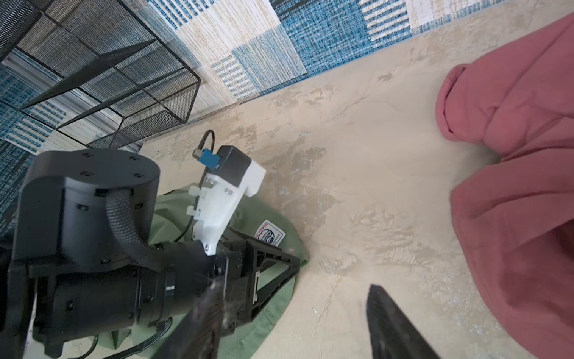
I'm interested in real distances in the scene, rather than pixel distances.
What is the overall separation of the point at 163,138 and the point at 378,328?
79.1cm

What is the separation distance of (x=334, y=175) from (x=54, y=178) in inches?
11.69

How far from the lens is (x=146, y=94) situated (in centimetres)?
64.8

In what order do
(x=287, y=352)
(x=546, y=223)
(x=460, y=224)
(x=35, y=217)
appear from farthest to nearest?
(x=287, y=352), (x=460, y=224), (x=546, y=223), (x=35, y=217)

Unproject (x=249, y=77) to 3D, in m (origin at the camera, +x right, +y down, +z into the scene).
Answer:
(-0.086, -0.222, 0.579)

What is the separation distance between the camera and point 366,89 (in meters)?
0.41

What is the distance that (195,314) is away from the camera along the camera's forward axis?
0.266 ft

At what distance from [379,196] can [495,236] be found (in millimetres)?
131

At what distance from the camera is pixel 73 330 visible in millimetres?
175

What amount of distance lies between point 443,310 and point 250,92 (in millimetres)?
538

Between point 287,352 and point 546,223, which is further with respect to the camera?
point 287,352

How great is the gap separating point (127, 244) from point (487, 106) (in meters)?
0.31

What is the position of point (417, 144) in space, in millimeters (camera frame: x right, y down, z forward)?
(168, -43, 321)

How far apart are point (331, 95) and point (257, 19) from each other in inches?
7.78

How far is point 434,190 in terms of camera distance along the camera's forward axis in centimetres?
28.6

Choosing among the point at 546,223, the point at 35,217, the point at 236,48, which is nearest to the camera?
the point at 35,217

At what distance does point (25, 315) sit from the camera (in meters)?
0.16

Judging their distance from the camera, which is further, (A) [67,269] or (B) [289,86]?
(B) [289,86]

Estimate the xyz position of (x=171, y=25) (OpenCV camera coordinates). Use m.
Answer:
(-0.234, -0.294, 0.506)

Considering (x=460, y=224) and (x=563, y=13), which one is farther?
(x=563, y=13)

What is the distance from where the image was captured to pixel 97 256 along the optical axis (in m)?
0.17

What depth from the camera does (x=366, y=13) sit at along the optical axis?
16.71 inches

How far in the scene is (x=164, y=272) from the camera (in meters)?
0.21
